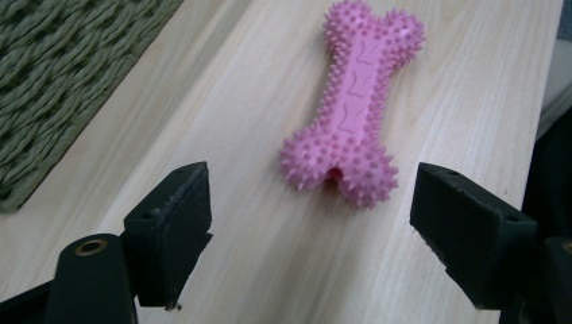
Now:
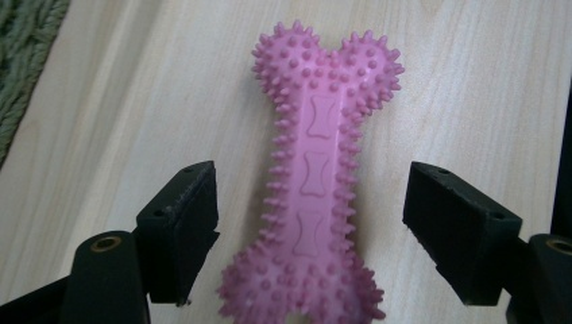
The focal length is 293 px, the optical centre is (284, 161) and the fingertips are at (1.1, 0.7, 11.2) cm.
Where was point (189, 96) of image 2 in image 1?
[270, 45]
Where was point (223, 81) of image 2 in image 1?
[295, 40]
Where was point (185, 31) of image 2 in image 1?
[274, 7]
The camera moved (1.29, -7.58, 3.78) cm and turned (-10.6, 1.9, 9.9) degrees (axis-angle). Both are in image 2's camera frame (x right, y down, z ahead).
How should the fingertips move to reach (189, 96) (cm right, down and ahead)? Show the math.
In image 1: (270, 45)
Lens distortion: small
Without the rotation = (270, 45) rotated by (10.6, -1.9, -9.9) degrees = (232, -18)
Disparity in y = -18 - 96 = -114 px
Pixels from centre = -18 - 161 = -179 px
Depth = (focal length * move down - pixels from centre * move ahead) / disparity = (293 * (-7.58) - (-179) * 3.78) / (-114) = (-2220.94 - (-676.62)) / (-114) = -1544.32 / (-114) = 13.5 cm
Right of the camera = (x - centre x) * depth / focal length = (189 - 284) * 13.5 / 293 = -4.4 cm
Down from the camera = (y - centre y) * depth / focal length = (96 - 161) * 13.5 / 293 = -3.0 cm
From the fingertips = (right, down, depth) - fingertips = (-4.4, -3.0, 13.5) - (1.1, 0.7, 11.2) = (-5.5, -3.7, 2.3) cm
Is that point where the fingertips would close? no
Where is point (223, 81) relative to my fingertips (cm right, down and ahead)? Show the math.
In image 1: (295, 40)
Lens distortion: small
Without the rotation = (295, 40) rotated by (10.6, -1.9, -9.9) degrees = (258, -29)
Disparity in y = -29 - 81 = -110 px
Pixels from centre = -29 - 161 = -190 px
Depth = (focal length * move down - pixels from centre * move ahead) / disparity = (293 * (-7.58) - (-190) * 3.78) / (-110) = (-2220.94 - (-718.2)) / (-110) = -1502.74 / (-110) = 13.7 cm
Right of the camera = (x - centre x) * depth / focal length = (223 - 284) * 13.7 / 293 = -2.9 cm
Down from the camera = (y - centre y) * depth / focal length = (81 - 161) * 13.7 / 293 = -3.7 cm
From the fingertips = (right, down, depth) - fingertips = (-2.9, -3.7, 13.7) - (1.1, 0.7, 11.2) = (-4.0, -4.4, 2.5) cm
Is that point where the fingertips would close? no
